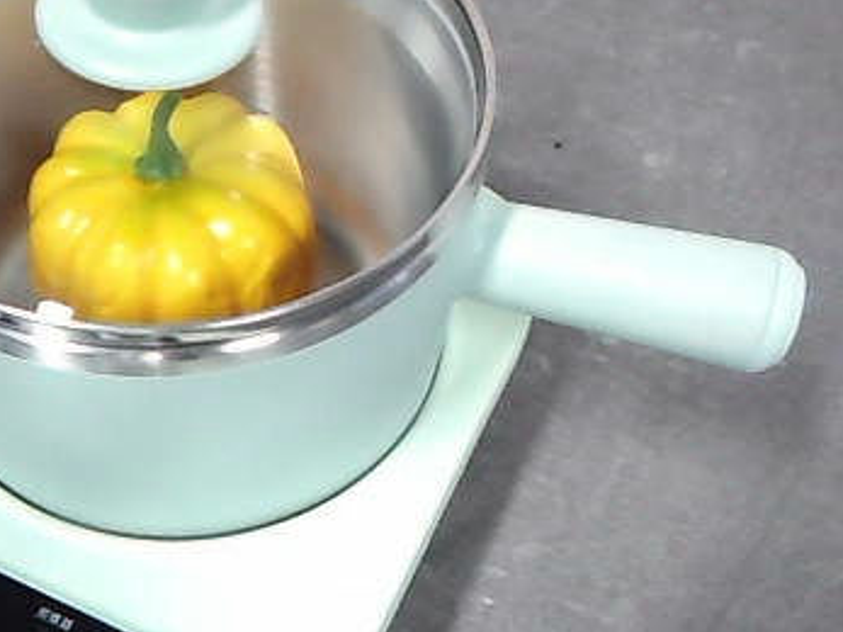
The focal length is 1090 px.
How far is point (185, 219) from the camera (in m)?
0.285
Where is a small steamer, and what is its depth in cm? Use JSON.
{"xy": [193, 409], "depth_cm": 24.4}
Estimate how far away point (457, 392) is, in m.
0.325
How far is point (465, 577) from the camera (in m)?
0.354
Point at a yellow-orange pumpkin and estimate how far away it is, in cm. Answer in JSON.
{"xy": [171, 205], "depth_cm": 28.7}
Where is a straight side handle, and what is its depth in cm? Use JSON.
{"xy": [645, 278], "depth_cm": 27.0}
